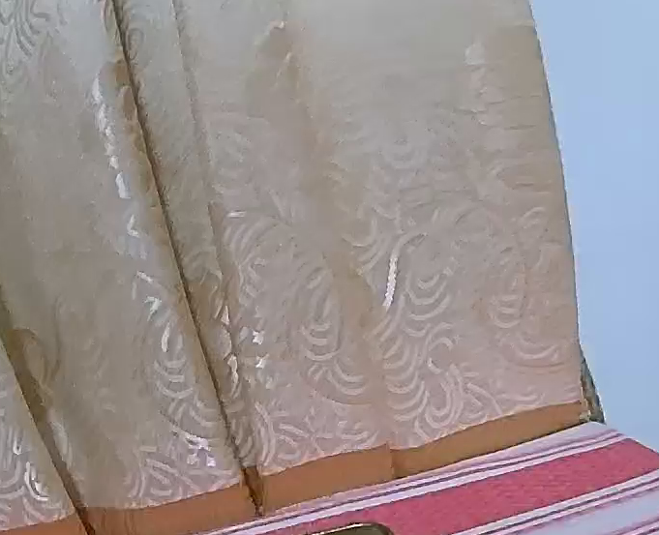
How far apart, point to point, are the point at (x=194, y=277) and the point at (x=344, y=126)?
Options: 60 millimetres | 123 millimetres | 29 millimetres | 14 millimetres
123 millimetres

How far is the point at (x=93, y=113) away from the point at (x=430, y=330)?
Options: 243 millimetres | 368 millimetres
243 millimetres

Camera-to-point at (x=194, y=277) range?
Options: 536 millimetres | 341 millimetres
341 millimetres

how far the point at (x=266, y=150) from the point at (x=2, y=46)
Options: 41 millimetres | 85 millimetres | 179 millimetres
179 millimetres

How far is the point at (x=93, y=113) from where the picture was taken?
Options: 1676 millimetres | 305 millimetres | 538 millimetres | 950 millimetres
305 millimetres

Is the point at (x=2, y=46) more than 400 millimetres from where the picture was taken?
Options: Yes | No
No

